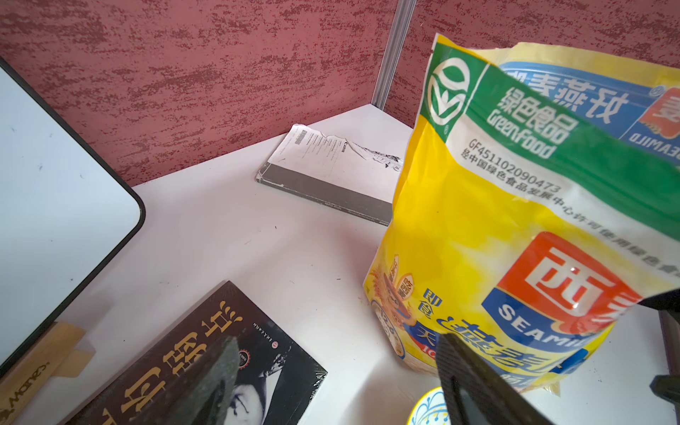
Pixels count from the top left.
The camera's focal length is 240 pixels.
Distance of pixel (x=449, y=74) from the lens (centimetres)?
Around 12.6 centimetres.

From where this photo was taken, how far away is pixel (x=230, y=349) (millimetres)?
Roughly 91 millimetres.

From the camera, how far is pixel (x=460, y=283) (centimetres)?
About 15.6 centimetres from the camera.

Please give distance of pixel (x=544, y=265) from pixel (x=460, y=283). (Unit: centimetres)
approx 4.7 centimetres

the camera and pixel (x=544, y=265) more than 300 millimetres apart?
No.

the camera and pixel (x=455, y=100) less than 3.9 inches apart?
No.

